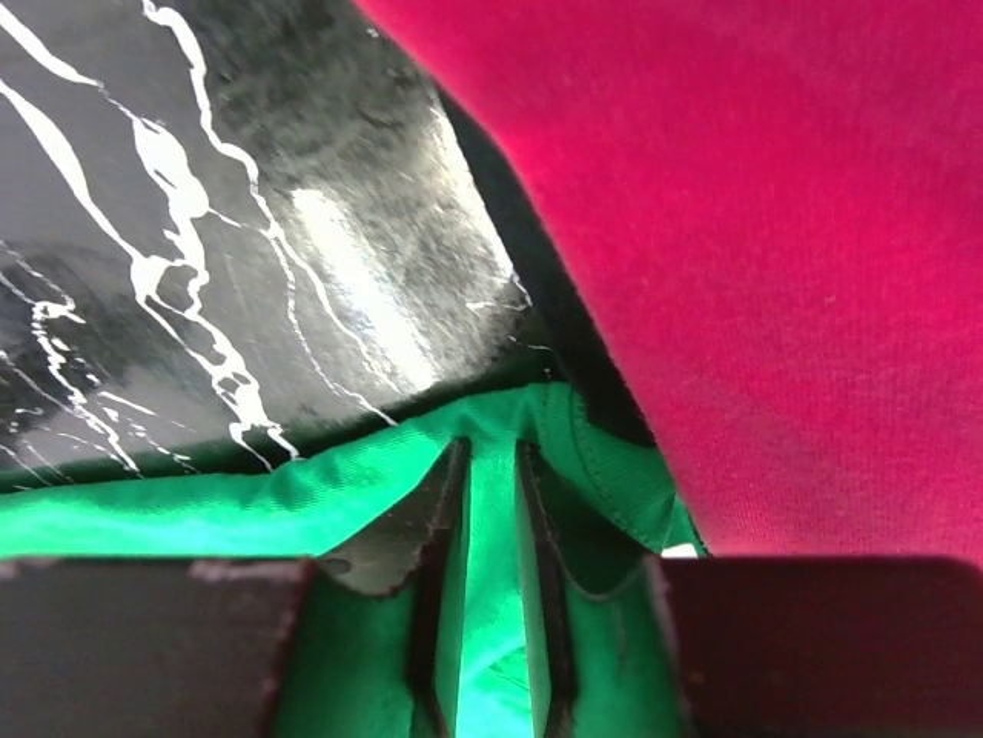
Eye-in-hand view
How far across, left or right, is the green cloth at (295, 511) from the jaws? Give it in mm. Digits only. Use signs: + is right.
-59

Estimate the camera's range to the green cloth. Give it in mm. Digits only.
180

